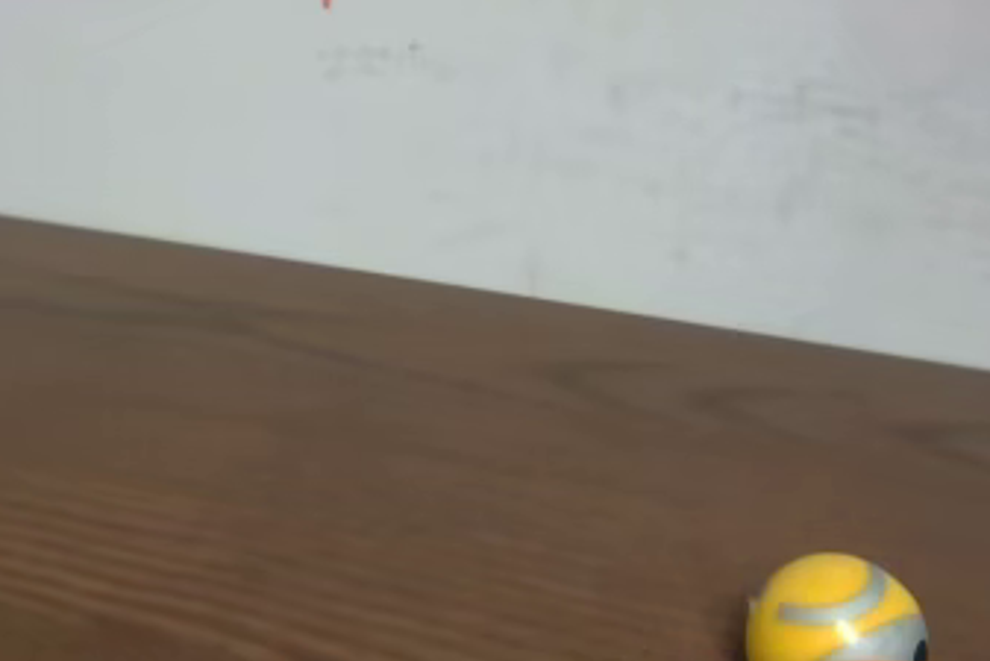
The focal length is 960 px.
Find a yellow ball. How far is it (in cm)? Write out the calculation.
Pixel: (838, 618)
Edge pixels: (746, 647), (909, 595)
Apparent size = sqrt((909 - 746)^2 + (647 - 595)^2) = 171 px
Real size: about 5.4 cm
Depth = focal length * real size / apparent size = 960 * 5.4 / 171 = 30.3 cm
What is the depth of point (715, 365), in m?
0.562
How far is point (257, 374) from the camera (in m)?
0.500
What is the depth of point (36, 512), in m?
0.389
